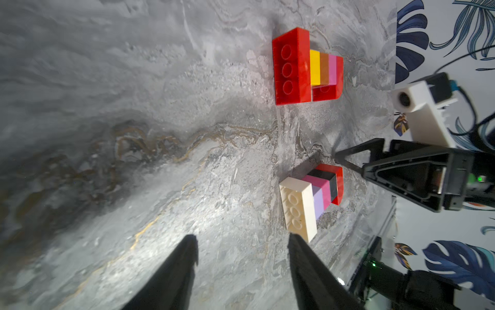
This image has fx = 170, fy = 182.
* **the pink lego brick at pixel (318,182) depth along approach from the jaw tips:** 11.6 centimetres
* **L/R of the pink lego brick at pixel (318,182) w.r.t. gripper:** right
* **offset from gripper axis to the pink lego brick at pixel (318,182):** right 9.6 centimetres, then down 5.0 centimetres
